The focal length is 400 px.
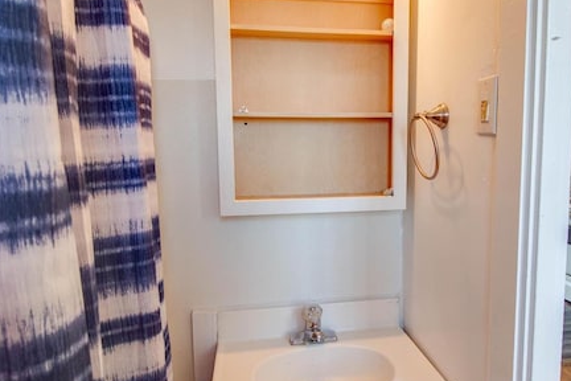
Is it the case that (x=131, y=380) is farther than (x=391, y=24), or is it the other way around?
(x=391, y=24)

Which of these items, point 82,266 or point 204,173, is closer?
point 82,266

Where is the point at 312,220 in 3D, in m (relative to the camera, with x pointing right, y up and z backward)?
(0.10, -0.10, -1.38)

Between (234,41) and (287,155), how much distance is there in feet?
1.37

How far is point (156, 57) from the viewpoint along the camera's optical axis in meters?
1.29

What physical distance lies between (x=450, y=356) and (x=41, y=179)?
105 centimetres

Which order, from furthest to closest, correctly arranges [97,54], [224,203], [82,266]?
[224,203] > [97,54] > [82,266]

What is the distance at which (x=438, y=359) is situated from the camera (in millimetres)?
1134

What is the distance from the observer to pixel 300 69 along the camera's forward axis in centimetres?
138

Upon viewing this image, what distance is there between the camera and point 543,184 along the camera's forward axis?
717 mm

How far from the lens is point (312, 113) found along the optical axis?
1.30m

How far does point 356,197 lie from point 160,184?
2.13 feet

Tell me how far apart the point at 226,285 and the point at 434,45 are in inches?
39.7

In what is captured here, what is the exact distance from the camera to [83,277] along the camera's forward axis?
0.60m

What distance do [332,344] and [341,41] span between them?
1042mm

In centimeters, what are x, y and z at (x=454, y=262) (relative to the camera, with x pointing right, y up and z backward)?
(45, -19, -102)

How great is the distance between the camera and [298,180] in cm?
141

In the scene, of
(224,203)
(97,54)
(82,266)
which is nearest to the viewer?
(82,266)

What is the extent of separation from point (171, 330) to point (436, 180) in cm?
99

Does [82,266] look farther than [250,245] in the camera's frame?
No

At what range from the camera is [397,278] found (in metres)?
1.43

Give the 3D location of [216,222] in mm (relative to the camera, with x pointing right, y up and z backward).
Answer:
(-230, -110, -1352)

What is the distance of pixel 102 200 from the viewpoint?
799mm
